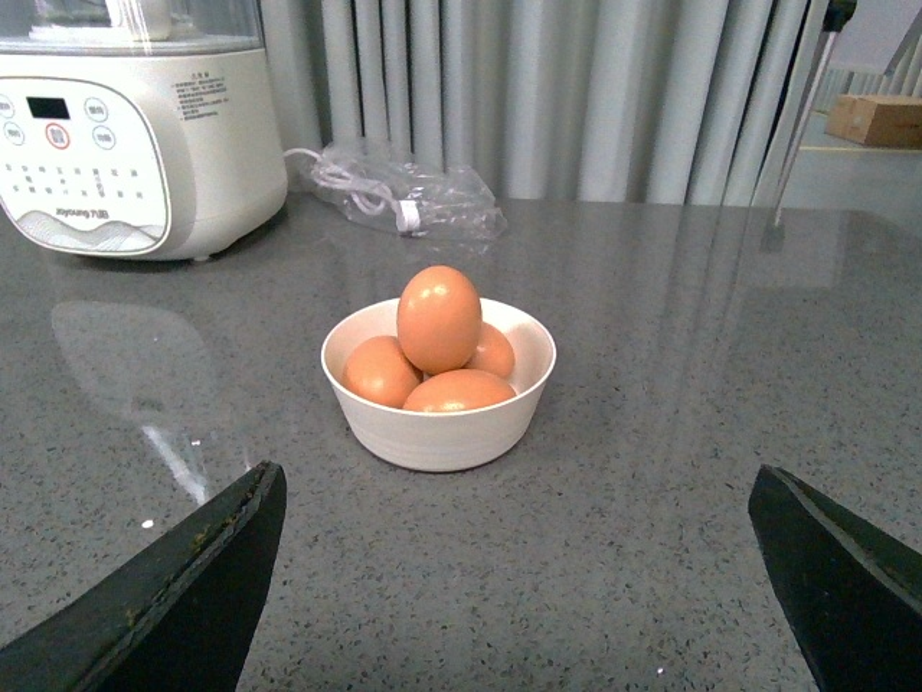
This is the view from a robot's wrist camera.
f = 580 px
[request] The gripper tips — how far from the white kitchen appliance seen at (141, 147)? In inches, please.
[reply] Distance is 17.4in.
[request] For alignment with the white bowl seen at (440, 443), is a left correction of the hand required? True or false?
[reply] true
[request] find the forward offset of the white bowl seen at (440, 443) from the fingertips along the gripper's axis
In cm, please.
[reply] Around 12.9cm forward.
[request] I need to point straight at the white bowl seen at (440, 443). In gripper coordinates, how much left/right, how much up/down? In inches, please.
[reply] It's 0.7in left and 3.8in down.
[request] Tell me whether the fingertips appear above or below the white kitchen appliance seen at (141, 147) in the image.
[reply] The fingertips appear below the white kitchen appliance seen at (141, 147) in the image.
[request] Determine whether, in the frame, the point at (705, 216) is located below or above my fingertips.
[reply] The point at (705, 216) appears above the fingertips in the frame.
